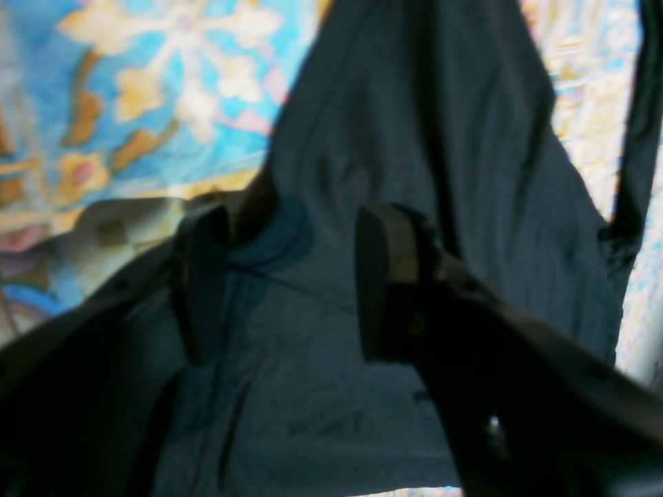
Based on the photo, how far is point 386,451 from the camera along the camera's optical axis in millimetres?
205

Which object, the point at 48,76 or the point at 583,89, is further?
the point at 583,89

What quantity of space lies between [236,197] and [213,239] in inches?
1.18

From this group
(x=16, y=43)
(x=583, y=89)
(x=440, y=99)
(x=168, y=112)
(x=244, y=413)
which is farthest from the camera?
(x=583, y=89)

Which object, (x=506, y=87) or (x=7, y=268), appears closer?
(x=7, y=268)

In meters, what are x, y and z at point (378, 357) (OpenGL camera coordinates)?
(0.012, -0.027, -0.095)

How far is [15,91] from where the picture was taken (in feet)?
0.278

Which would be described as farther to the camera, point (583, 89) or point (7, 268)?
point (583, 89)

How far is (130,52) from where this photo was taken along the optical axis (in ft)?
0.325

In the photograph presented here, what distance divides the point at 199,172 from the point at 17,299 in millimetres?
62

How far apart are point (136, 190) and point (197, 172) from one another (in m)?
0.020

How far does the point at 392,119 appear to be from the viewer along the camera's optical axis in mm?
167

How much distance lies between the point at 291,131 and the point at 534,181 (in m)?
0.191

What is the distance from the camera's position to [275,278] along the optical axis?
148 mm

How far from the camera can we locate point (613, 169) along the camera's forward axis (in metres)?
0.396

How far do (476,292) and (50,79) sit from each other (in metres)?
0.113

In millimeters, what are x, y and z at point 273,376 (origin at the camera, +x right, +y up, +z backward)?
(-23, -50, -146)

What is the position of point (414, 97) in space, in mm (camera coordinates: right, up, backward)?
(37, 68, -173)

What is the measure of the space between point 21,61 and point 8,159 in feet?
0.077

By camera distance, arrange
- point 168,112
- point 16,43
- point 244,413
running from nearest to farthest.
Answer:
point 16,43 → point 168,112 → point 244,413

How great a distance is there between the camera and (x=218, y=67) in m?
0.115

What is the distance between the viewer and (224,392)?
134 mm

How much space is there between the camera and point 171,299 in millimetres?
80
